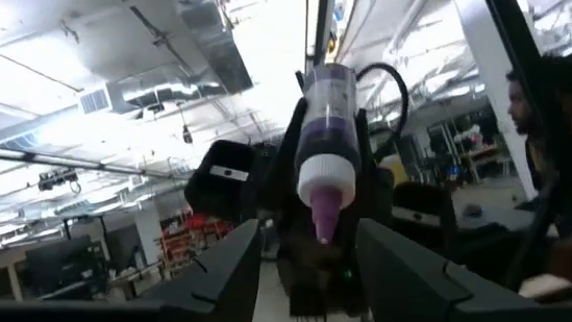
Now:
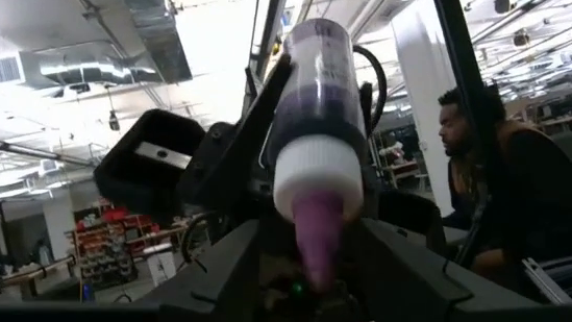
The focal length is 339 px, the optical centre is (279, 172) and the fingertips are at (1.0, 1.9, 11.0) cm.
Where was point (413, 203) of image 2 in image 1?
[424, 192]
